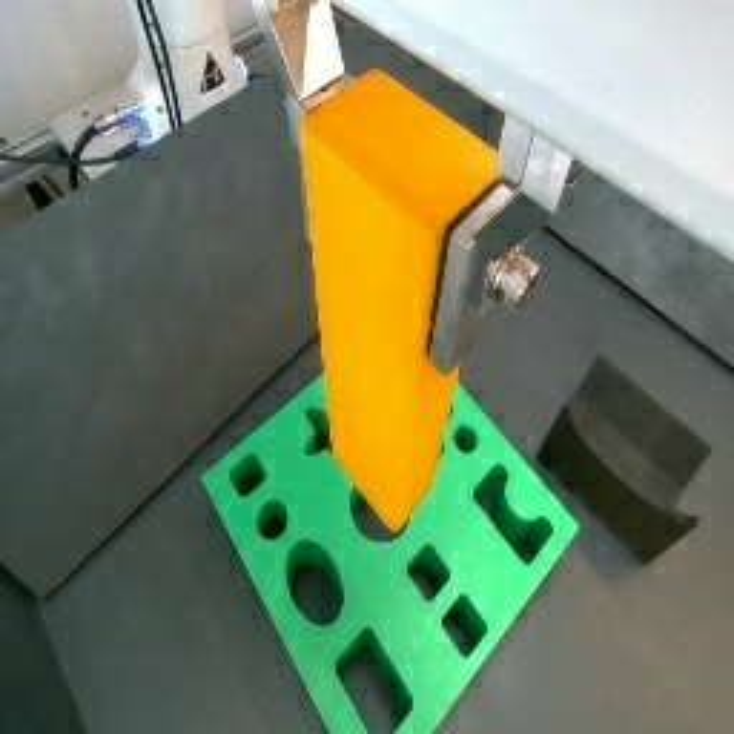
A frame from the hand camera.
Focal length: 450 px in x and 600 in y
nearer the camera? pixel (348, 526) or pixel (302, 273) Pixel (348, 526)
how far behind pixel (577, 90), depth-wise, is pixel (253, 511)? About 305mm
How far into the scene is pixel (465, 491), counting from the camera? About 382mm
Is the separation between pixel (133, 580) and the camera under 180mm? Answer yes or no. No
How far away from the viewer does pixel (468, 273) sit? About 114mm
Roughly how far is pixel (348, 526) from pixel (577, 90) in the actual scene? About 329mm
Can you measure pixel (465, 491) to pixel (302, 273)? About 248mm
